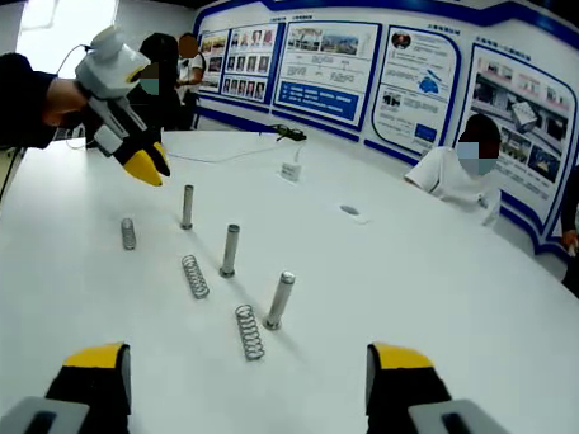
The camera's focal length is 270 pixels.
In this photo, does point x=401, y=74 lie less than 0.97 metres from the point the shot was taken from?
No.
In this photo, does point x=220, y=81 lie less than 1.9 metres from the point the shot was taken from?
No.
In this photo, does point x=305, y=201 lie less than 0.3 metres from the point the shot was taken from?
No.
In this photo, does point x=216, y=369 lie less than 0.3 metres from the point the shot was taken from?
Yes.
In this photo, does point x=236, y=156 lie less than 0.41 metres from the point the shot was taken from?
No.
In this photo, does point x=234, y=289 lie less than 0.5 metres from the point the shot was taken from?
Yes.
